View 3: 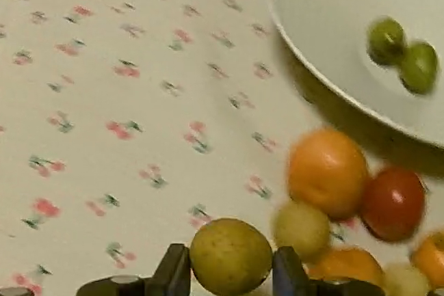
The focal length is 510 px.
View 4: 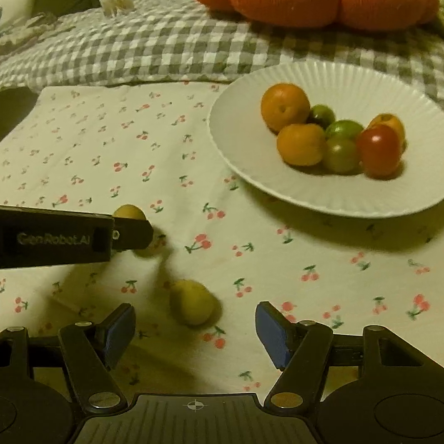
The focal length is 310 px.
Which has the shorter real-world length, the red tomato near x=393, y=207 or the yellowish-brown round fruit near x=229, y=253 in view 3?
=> The yellowish-brown round fruit.
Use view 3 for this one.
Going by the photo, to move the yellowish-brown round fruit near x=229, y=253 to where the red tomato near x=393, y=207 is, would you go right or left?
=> Right.
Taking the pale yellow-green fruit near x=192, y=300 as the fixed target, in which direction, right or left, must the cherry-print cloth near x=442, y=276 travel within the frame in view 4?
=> Left.
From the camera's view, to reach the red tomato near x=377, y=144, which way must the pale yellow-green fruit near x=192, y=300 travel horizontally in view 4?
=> Right.
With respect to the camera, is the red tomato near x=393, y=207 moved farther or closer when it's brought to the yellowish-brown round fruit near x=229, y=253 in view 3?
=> Closer.
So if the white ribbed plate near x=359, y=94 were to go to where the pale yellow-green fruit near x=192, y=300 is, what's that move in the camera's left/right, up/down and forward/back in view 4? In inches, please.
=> Left 6.3 in, down 6.9 in, back 3.2 in.
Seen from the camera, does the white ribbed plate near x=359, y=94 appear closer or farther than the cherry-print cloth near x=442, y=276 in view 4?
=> Farther.
